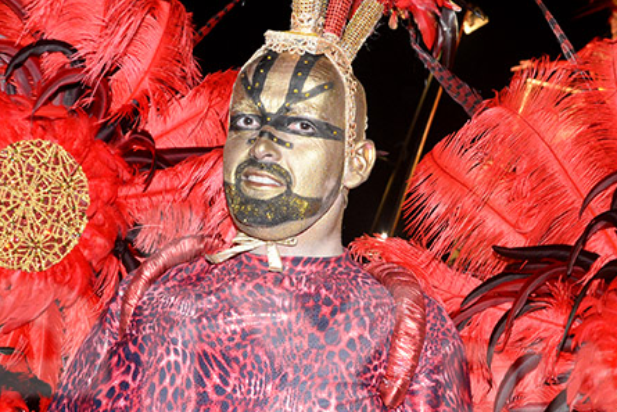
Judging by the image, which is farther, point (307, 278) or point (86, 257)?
point (86, 257)

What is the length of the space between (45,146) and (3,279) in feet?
0.87

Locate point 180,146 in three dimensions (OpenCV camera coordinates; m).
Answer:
(-0.26, -0.12, 1.78)

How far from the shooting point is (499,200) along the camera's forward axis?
5.62 ft

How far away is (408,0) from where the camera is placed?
1.55 meters

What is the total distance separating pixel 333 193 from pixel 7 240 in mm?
646

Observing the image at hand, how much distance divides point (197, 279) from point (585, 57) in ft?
2.77

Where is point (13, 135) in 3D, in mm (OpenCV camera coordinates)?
(-570, -135, 1700)

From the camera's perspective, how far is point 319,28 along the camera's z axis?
4.92 ft

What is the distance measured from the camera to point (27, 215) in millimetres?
1654

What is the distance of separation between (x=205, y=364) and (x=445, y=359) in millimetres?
387

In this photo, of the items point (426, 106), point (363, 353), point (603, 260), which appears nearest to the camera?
point (363, 353)

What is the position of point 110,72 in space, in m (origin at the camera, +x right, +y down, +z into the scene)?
(-0.41, -0.27, 1.82)

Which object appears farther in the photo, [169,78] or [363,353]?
[169,78]

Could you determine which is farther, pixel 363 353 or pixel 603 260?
pixel 603 260

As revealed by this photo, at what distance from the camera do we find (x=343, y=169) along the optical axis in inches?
56.9

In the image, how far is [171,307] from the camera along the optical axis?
4.62 ft

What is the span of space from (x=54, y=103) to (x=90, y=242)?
31 centimetres

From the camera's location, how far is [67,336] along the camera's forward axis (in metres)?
1.70

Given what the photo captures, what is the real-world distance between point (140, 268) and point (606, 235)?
87 cm

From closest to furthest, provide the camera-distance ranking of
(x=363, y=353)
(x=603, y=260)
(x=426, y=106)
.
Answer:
(x=363, y=353), (x=603, y=260), (x=426, y=106)

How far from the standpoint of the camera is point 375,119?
6.58 ft

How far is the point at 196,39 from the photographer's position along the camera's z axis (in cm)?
185
